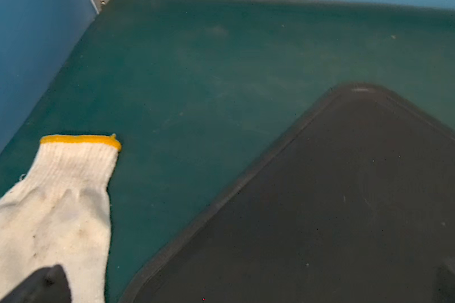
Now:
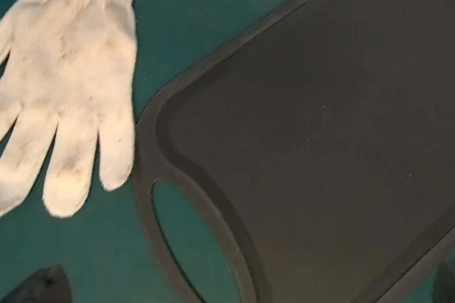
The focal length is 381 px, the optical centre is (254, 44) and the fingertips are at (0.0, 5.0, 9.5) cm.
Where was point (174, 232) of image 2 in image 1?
out of view
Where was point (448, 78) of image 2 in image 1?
[430, 210]
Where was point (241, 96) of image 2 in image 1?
[222, 269]
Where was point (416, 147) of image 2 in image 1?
[416, 296]
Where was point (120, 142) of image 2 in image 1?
out of view
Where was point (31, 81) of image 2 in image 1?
out of view
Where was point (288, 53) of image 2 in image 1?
[265, 212]
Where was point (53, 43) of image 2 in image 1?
[25, 243]
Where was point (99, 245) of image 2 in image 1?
out of view
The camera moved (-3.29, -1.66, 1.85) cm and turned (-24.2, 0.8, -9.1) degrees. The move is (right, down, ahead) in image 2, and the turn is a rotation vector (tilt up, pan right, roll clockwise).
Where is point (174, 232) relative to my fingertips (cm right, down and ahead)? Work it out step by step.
Same point in image 1: out of view, so can't triangulate
Depth by eye ≈ 25.6 cm
Right of the camera ≈ -5.3 cm
Down from the camera ≈ 11.8 cm
From the fingertips = (right, down, depth) - fingertips = (-5.3, 11.8, 25.6) - (0.0, 5.0, 9.5) = (-5.3, 6.8, 16.1) cm
Between the fingers? no
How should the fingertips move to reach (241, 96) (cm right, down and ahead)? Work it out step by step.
Same point in image 1: (222, 269)
Lens distortion: small
With the camera's turn undone = (222, 269) rotated by (24.2, -0.8, 9.1) degrees = (202, 80)
Disparity in x = 202 - 241 = -39 px
Pixels from centre = 202 - 254 = -52 px
Depth = (focal length * move right - pixels from centre * move ahead) / disparity = (381 * (-3.29) - (-52) * 1.85) / (-39) = (-1253.49 - (-96.2)) / (-39) = -1157.29 / (-39) = 29.7 cm
Right of the camera ≈ -1.0 cm
Down from the camera ≈ 3.8 cm
From the fingertips = (right, down, depth) - fingertips = (-1.0, 3.8, 29.7) - (0.0, 5.0, 9.5) = (-1.0, -1.2, 20.2) cm
Between the fingers? no
